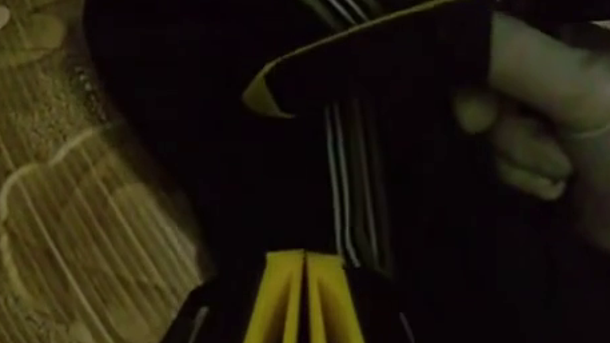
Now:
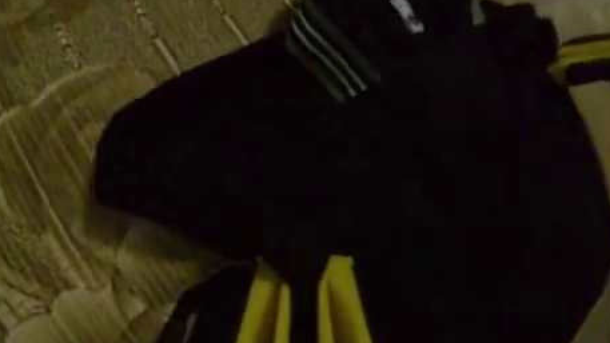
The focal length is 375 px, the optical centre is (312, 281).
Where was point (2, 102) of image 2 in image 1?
[13, 158]
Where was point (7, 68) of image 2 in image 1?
[19, 117]
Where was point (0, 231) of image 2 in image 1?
[17, 320]
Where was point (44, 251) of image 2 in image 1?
out of view
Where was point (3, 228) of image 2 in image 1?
[20, 317]
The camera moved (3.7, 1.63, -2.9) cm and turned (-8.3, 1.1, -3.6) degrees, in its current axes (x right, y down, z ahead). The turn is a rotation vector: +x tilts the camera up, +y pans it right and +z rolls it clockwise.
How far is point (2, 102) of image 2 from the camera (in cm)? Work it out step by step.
Same point in image 1: (13, 158)
Lens distortion: too large to triangulate
Depth by eye ~ 15.4 cm
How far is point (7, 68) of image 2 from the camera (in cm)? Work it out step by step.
Same point in image 1: (19, 117)
Lens distortion: too large to triangulate
Depth by eye ~ 15.4 cm
